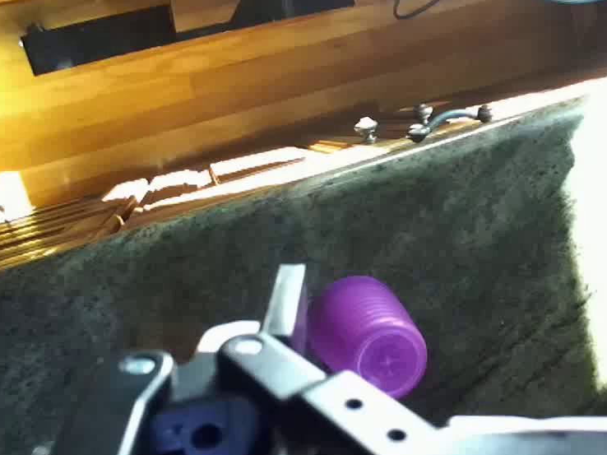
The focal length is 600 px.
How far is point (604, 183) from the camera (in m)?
0.510
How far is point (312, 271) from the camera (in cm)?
45.7
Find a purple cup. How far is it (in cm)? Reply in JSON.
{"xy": [367, 340], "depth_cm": 38.8}
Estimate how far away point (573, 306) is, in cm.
52.2
